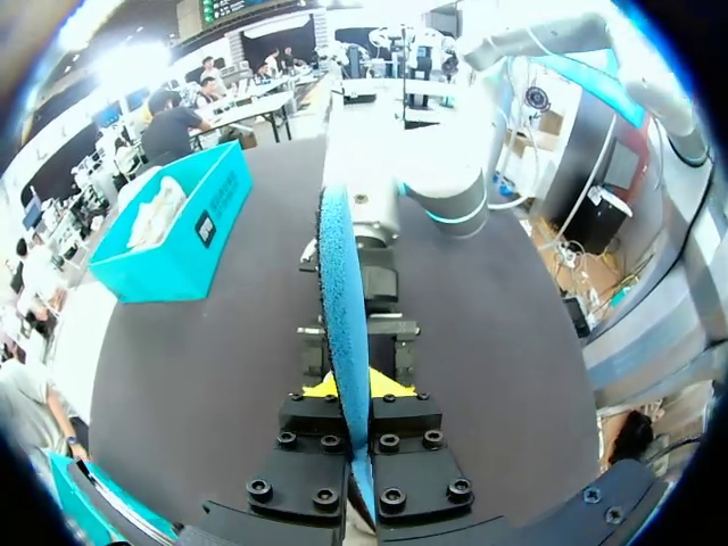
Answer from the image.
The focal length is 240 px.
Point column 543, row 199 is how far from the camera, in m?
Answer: 1.437 m or so.
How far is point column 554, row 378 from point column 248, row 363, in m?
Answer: Best guess: 0.455 m.
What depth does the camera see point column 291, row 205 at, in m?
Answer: Maybe 0.499 m.
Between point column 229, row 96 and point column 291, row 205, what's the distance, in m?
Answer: Looks like 2.896 m.
